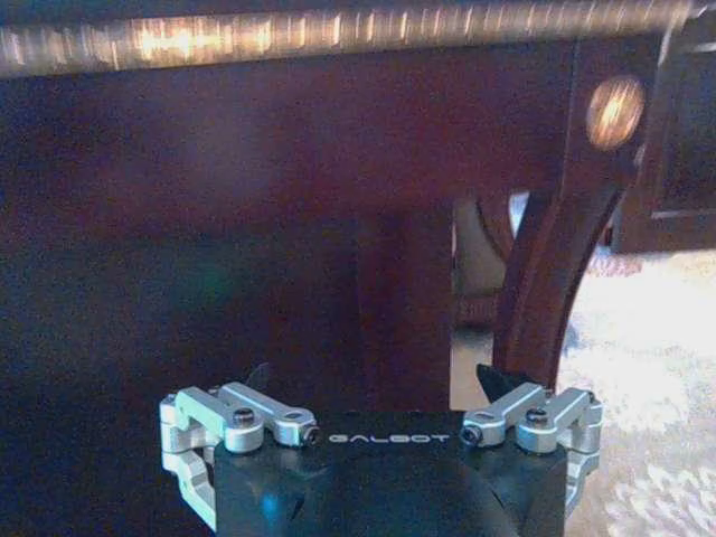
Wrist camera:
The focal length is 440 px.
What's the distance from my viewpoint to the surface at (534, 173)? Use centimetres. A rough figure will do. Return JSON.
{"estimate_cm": 34}
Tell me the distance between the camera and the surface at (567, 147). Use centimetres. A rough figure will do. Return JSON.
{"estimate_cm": 34}
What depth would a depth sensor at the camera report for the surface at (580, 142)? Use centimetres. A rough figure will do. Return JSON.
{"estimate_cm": 33}
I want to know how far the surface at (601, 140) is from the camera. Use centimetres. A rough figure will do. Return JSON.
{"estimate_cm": 34}
